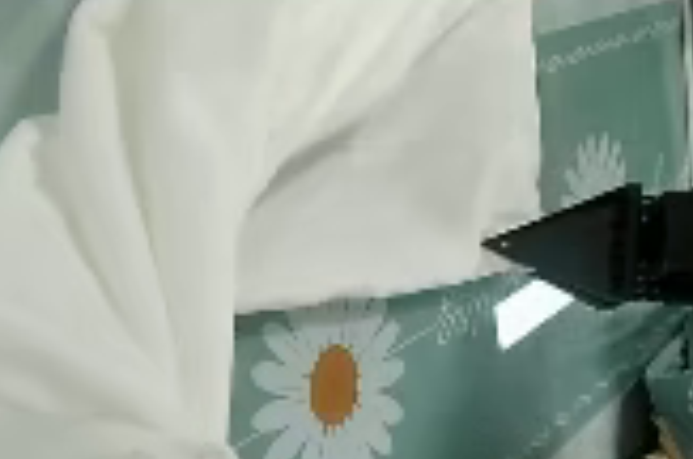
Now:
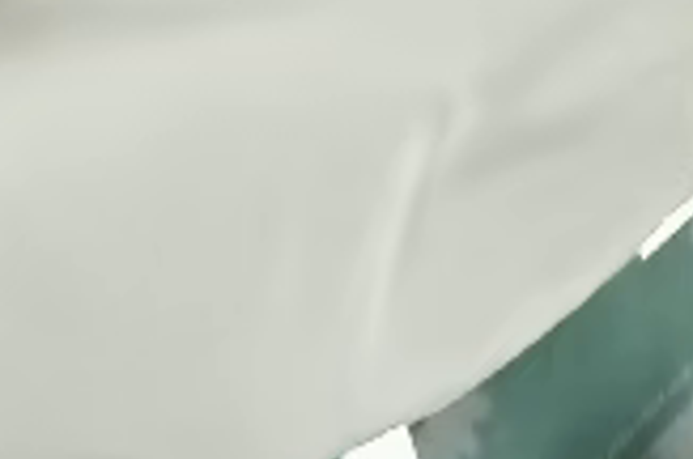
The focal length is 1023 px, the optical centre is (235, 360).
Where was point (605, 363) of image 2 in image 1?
[506, 392]
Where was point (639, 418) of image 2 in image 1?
[530, 450]
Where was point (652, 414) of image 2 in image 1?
[541, 448]
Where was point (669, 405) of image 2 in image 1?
[555, 442]
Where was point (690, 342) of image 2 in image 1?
[577, 385]
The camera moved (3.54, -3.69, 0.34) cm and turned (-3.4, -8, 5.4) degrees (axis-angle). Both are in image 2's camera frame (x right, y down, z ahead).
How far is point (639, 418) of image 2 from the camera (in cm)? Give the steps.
Match in image 1: (530, 450)
Lens distortion: small
With the camera's turn undone = (530, 450) rotated by (3.4, 8, -5.4) degrees = (696, 356)
Disparity in y = 356 - 418 = -62 px
Pixels from centre = 356 - 360 = -4 px
Depth = (focal length × move down - pixels from centre × move ahead) / disparity = (1023 × (-3.69) - (-4) × 0.34) / (-62) = (-3774.87 - (-1.36)) / (-62) = -3773.51 / (-62) = 60.9 cm
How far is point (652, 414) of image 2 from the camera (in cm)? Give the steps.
Match in image 1: (541, 448)
Lens distortion: small
With the camera's turn undone = (541, 448) rotated by (3.4, 8, -5.4) degrees = (708, 353)
Disparity in y = 353 - 414 = -61 px
Pixels from centre = 353 - 360 = -7 px
Depth = (focal length × move down - pixels from centre × move ahead) / disparity = (1023 × (-3.69) - (-7) × 0.34) / (-61) = (-3774.87 - (-2.38)) / (-61) = -3772.49 / (-61) = 61.8 cm
